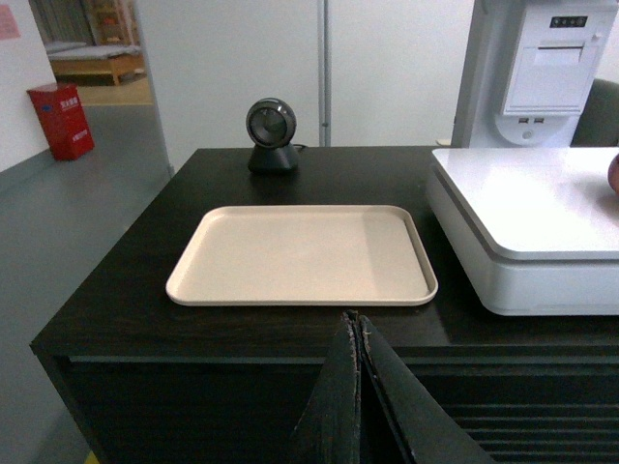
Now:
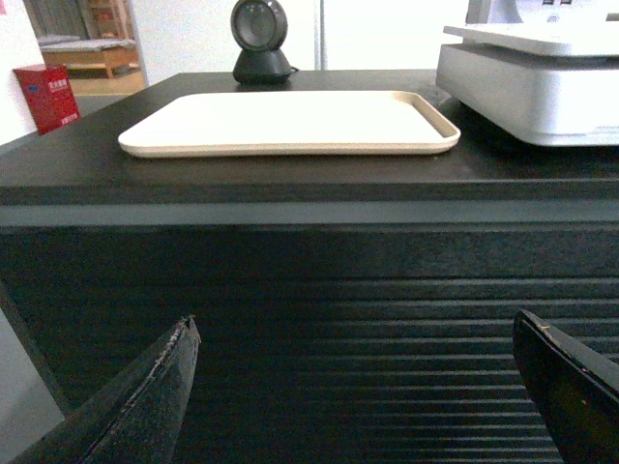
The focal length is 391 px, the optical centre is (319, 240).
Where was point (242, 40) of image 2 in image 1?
[255, 137]
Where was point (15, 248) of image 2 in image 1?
[88, 381]
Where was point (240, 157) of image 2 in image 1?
[262, 303]
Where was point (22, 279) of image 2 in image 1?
[91, 401]
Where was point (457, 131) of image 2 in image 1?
[436, 284]
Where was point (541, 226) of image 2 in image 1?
[495, 376]
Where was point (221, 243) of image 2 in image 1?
[249, 383]
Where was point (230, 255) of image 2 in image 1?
[256, 391]
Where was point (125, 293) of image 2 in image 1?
[172, 412]
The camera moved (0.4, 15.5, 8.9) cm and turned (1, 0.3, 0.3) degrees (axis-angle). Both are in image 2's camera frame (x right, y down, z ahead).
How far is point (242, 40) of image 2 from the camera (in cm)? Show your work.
In image 1: (255, 137)
Lens distortion: small
Without the rotation = (255, 137) rotated by (-1, -0.3, -0.3) degrees = (253, 145)
Parallax in y = 145 − 40 = 105 px
Pixels from centre = 145 − 240 = -95 px
Depth = (focal length × move down − pixels from centre × move ahead) ÷ parallax = (391 × 15.5 − (-95) × 8.9) ÷ 105 = (6060.5 − (-845.5)) ÷ 105 = 6906 ÷ 105 = 65.8 cm
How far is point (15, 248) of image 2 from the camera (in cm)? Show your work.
In image 1: (88, 381)
Lens distortion: small
Without the rotation = (88, 381) rotated by (-1, -0.3, -0.3) degrees = (84, 390)
Parallax in y = 390 − 248 = 142 px
Pixels from centre = 390 − 240 = 150 px
Depth = (focal length × move down − pixels from centre × move ahead) ÷ parallax = (391 × 15.5 − 150 × 8.9) ÷ 142 = (6060.5 − 1335) ÷ 142 = 4725.5 ÷ 142 = 33.3 cm
